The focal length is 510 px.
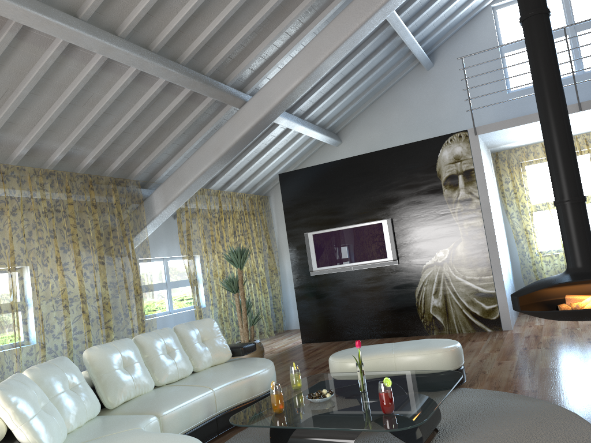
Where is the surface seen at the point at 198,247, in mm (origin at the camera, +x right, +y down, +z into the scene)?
(-2575, 680, 13553)

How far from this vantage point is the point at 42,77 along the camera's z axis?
15.2 feet

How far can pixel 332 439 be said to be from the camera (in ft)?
8.95

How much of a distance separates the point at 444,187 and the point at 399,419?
4.65m

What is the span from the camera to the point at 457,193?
22.0 feet

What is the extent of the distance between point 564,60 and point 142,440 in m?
7.93

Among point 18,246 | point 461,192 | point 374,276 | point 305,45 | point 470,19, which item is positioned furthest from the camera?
point 18,246

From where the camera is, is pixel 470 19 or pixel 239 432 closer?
pixel 239 432

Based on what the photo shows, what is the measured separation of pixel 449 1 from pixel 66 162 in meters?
5.74

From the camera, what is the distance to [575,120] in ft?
21.5

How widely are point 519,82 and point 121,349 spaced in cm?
718

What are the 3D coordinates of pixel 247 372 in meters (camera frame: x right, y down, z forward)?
(-0.38, 1.20, 4.06)

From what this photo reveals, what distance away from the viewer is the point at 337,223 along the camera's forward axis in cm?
745

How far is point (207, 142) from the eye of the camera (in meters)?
6.55

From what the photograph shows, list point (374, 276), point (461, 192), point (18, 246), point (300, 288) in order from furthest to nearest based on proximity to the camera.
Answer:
point (18, 246) → point (300, 288) → point (374, 276) → point (461, 192)

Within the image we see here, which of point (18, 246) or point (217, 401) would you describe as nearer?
point (217, 401)

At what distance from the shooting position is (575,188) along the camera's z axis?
4201mm

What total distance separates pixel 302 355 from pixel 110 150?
3508mm

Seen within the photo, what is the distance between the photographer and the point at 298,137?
857 centimetres

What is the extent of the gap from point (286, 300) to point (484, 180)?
455cm

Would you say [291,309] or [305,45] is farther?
[291,309]

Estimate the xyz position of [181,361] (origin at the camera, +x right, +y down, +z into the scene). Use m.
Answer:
(-0.91, 1.12, 4.08)

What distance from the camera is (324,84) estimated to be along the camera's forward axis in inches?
293
